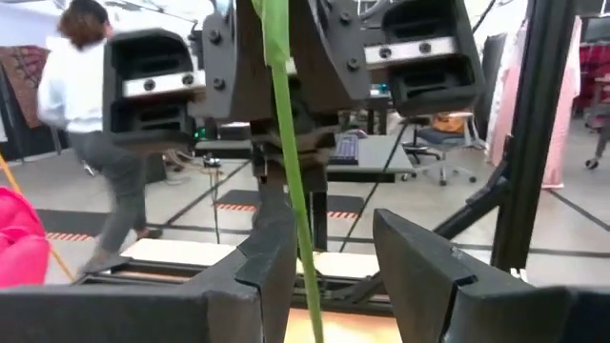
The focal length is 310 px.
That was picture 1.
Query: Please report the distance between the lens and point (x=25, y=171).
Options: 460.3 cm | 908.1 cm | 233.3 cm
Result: 460.3 cm
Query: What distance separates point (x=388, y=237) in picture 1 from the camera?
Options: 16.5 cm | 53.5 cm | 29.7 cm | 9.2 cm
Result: 9.2 cm
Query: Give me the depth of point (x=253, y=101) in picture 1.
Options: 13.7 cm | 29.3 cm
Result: 13.7 cm
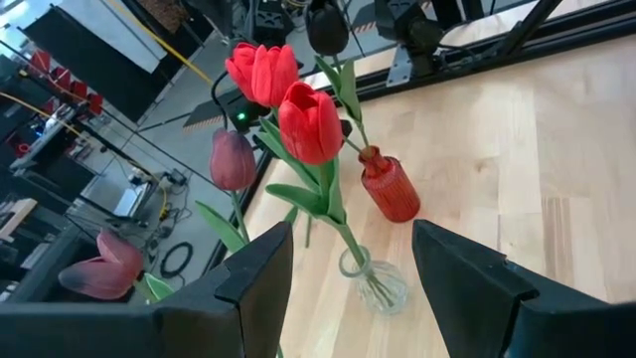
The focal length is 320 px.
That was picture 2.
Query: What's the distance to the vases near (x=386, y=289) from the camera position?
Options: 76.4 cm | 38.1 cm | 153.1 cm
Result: 38.1 cm
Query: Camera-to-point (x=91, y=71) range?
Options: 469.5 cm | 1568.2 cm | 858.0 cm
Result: 469.5 cm
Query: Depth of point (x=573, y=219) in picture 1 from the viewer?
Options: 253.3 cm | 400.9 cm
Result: 253.3 cm
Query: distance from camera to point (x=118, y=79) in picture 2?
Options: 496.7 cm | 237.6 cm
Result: 496.7 cm
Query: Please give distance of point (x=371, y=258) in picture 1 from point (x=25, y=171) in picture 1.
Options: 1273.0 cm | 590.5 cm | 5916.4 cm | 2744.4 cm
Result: 590.5 cm
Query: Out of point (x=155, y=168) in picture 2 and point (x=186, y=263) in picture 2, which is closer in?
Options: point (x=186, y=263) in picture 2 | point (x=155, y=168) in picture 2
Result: point (x=186, y=263) in picture 2
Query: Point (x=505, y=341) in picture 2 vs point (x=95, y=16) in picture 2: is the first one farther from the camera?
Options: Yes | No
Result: No
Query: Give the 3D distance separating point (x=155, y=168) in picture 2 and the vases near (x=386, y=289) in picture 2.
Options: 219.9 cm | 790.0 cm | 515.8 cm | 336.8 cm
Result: 336.8 cm
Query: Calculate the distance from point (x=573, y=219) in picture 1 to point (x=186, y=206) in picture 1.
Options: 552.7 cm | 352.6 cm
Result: 352.6 cm
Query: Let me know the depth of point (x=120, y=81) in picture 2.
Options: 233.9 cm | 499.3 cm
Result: 499.3 cm
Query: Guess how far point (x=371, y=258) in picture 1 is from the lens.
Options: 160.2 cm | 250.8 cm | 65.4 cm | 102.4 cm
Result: 65.4 cm
